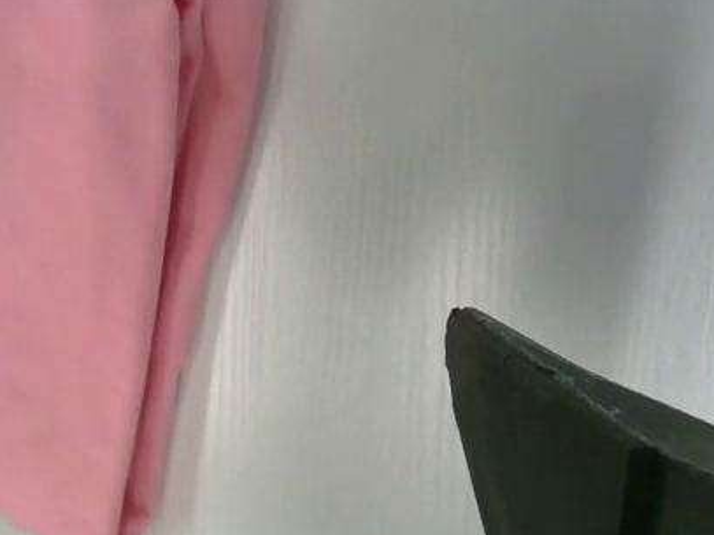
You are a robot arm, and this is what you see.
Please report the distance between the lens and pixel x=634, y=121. It's 19.1 cm away.
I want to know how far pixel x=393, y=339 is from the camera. 22.4 cm from the camera.
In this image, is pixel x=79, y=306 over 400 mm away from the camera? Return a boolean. False
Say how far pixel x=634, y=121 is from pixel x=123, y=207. Just about 14.0 cm.
